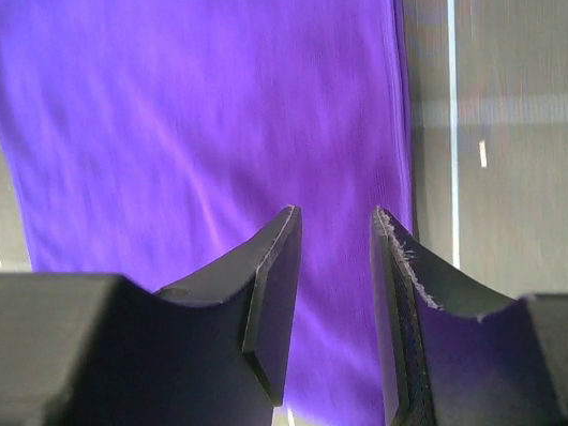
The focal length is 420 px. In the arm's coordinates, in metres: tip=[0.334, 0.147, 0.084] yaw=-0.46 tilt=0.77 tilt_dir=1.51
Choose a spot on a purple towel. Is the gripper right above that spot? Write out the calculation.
Purple towel: at (197, 70)
Spot straight below the gripper: (381, 183)
Error right in the picture ≈ -0.107 m
Error up in the picture ≈ 0.056 m
Picture right, in the arm's axes = (cos(yaw), sin(yaw)) = (cos(-0.46), sin(-0.46)) = (0.896, -0.444)
Picture up, in the arm's axes = (-sin(yaw), cos(yaw)) = (0.444, 0.896)
Move = error right × picture right + error up × picture up = -0.107 × (0.896, -0.444) + 0.056 × (0.444, 0.896) = (-0.071, 0.098) m
Goal = tip + move = (0.334, 0.147) + (-0.071, 0.098) = (0.263, 0.245) m
Length of the move = √((-0.071)² + 0.098²) = 0.121 m
Lined up (within 0.02 m)? 0.121 ≥ 0.02, so no
